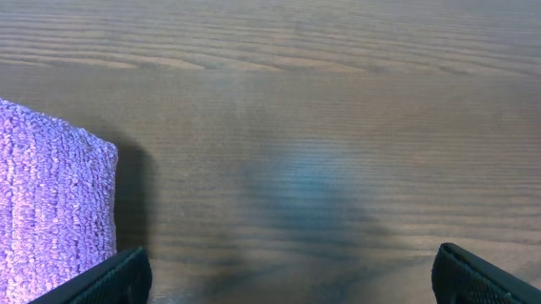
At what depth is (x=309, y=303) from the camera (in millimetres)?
181

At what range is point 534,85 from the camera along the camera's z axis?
30.4 centimetres

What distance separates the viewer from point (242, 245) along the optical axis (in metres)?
0.200

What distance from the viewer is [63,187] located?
14.6 centimetres

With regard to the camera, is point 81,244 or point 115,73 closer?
point 81,244

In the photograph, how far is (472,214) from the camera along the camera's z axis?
21.8 centimetres

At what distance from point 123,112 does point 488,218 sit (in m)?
0.294

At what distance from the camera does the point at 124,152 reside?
0.779 feet

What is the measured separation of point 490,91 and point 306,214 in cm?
23.6

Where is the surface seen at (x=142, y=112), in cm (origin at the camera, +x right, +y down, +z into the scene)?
(-10.6, -3.2, 26.1)

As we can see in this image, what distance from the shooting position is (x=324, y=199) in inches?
8.69

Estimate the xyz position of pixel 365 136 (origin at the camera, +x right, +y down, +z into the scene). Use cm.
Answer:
(8.0, -1.3, 25.6)

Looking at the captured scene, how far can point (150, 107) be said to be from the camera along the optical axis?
0.867 feet

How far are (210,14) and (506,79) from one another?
32.5 cm

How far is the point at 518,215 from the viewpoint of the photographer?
0.218 meters

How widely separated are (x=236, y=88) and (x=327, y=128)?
9.0 centimetres

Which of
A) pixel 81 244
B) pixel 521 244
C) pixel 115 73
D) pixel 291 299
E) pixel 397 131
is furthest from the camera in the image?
pixel 115 73

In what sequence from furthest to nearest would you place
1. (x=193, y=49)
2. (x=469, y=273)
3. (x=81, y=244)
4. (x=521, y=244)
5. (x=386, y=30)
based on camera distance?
1. (x=386, y=30)
2. (x=193, y=49)
3. (x=521, y=244)
4. (x=81, y=244)
5. (x=469, y=273)

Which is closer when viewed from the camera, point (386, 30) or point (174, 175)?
point (174, 175)

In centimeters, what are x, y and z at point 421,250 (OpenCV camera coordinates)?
(10.1, 6.6, 20.2)

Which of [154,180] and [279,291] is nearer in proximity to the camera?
[279,291]

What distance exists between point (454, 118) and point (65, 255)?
29.9cm

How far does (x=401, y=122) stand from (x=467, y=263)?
0.212 m
